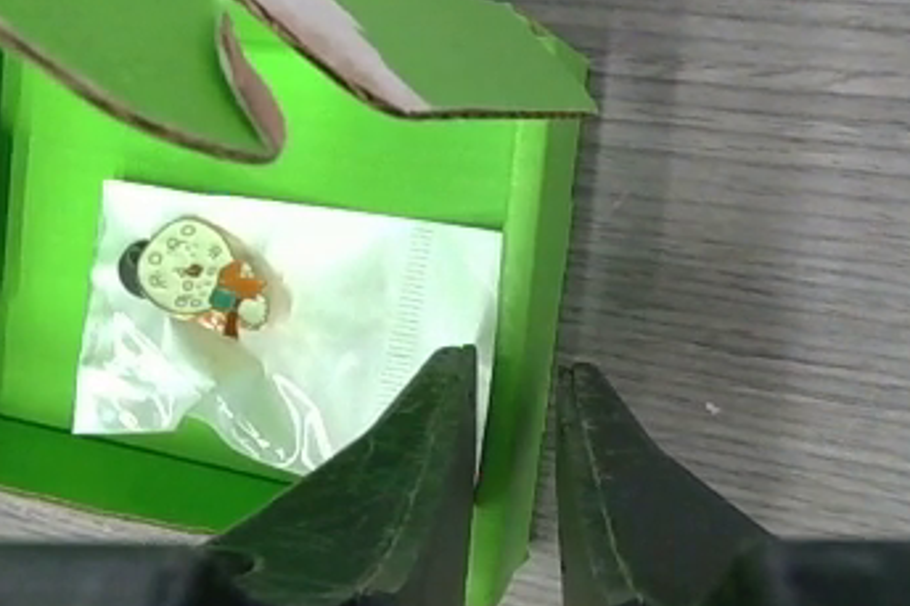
Prompt: The bright green paper box at [46, 33] sits on which side of the fingers, left or right?
Response: left

Prompt: Along the gripper's forward direction, how far do the fingertips have left to the small packet at [271, 324]?
Response: 20 mm

Prompt: Is the small packet at [271, 324] found on the right side of the jaws from the camera's view? Return a boolean.
Response: false

